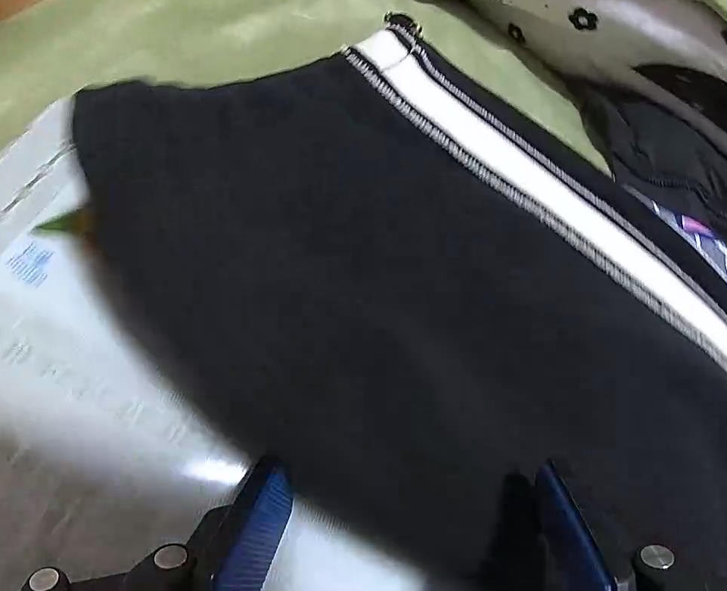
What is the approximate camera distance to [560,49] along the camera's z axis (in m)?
0.381

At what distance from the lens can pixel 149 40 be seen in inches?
8.42

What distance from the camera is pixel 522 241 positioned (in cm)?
17.7

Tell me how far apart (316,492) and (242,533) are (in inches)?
1.30

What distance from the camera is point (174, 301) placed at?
0.127m

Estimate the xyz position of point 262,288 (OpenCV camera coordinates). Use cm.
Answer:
(-3.0, -0.2, 13.5)

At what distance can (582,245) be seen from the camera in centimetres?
18.8

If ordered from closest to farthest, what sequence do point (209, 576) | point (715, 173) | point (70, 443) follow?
point (209, 576) < point (70, 443) < point (715, 173)

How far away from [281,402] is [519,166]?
156 mm

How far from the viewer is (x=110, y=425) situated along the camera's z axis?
0.336 ft

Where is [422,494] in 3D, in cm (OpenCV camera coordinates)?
(1.5, 5.2, 11.4)

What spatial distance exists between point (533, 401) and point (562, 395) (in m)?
0.013

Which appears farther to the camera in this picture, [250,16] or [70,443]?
[250,16]

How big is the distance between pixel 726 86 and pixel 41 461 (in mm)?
500

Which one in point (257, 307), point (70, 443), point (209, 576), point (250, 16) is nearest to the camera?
point (209, 576)

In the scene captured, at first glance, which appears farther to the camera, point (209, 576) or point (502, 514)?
point (502, 514)

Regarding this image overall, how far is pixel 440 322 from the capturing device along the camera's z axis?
14.6 centimetres

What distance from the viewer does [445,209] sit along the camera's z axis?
0.574 feet

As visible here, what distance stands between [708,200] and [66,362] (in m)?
0.447

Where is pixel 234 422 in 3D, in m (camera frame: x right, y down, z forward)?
(-0.034, 0.032, 0.114)

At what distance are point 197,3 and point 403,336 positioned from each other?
26.9 centimetres

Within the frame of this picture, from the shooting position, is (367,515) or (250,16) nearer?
(367,515)

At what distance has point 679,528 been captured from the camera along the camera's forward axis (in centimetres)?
12.2
